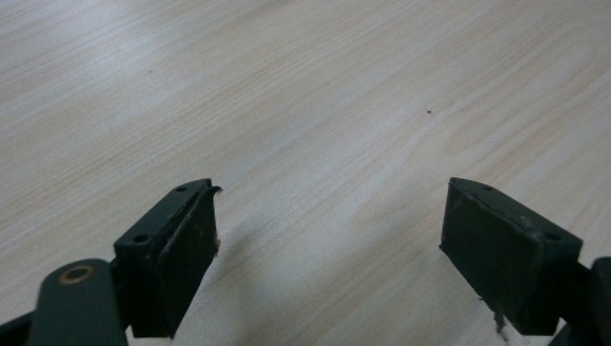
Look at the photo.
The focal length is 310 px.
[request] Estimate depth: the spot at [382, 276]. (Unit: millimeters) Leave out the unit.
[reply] 106
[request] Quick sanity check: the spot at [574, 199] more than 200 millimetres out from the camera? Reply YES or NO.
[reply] NO
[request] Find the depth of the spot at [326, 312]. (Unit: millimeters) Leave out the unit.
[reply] 101
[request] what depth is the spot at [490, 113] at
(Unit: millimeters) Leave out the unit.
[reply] 136
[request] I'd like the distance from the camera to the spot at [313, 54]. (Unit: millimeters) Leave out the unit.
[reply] 153
